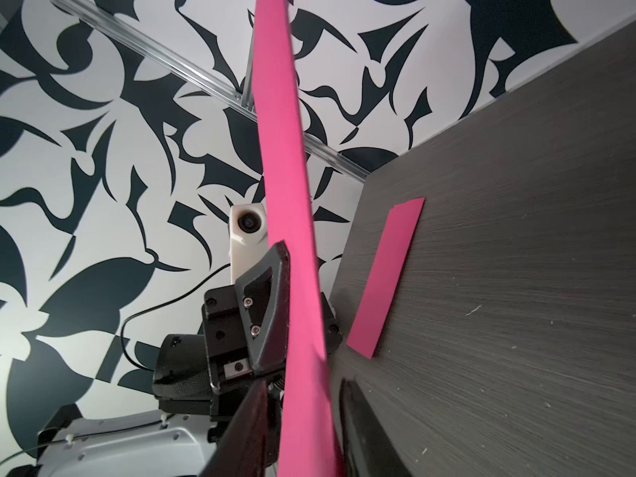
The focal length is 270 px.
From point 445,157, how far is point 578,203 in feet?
0.85

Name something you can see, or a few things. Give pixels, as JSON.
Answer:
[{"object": "paper", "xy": [286, 186]}]

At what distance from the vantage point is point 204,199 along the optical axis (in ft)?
2.28

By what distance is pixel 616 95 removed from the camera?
296 mm

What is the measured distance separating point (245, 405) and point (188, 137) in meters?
0.75

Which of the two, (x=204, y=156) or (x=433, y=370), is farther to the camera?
(x=204, y=156)

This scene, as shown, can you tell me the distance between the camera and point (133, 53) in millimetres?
651

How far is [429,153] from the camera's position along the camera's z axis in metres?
0.57

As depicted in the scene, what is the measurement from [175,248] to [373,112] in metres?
0.57

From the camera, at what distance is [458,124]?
1.702ft

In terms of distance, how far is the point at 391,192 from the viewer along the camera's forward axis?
654mm

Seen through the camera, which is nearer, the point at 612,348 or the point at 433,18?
the point at 612,348

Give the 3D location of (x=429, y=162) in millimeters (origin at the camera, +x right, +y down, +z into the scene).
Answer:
(231, -147, 561)

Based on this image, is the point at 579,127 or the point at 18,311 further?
the point at 18,311

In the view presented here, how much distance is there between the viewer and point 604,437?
21.0 centimetres

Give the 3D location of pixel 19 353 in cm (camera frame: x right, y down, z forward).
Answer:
(-61.6, 22.1, 53.2)

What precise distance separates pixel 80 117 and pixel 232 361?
2.368 feet

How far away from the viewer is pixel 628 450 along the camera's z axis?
19.8cm
